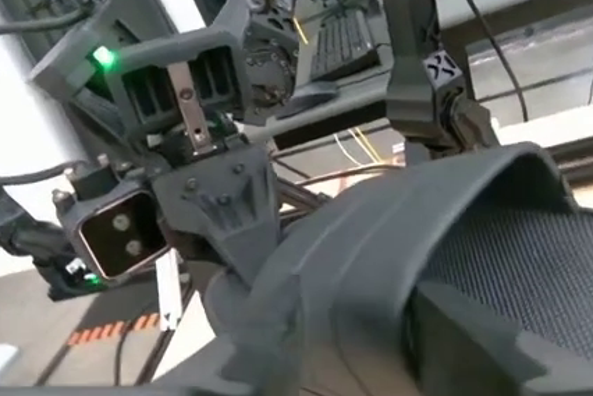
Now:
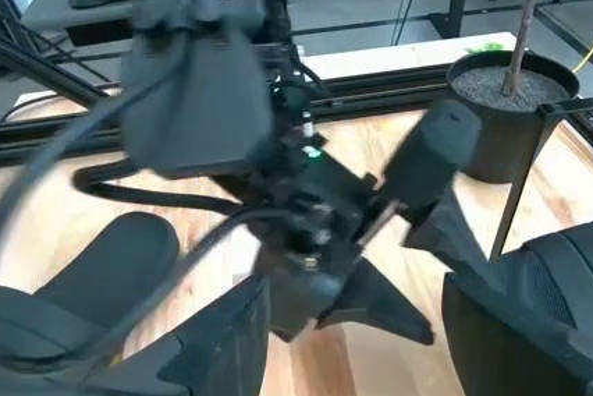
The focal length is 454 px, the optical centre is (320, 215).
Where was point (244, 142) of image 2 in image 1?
moved
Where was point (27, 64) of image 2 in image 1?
hidden
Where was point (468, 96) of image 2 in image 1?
out of view
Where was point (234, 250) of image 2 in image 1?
hidden
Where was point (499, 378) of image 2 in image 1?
on the gripper
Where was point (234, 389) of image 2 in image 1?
on the gripper
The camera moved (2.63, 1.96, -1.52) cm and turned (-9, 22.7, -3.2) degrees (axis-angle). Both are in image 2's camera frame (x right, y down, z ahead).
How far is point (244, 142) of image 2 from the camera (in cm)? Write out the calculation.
Same point in image 1: it moved, so can't triangulate
Depth ≈ 16.1 cm
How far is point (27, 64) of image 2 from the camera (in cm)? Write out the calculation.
Same point in image 1: hidden, so can't triangulate
Depth ≈ 46.1 cm
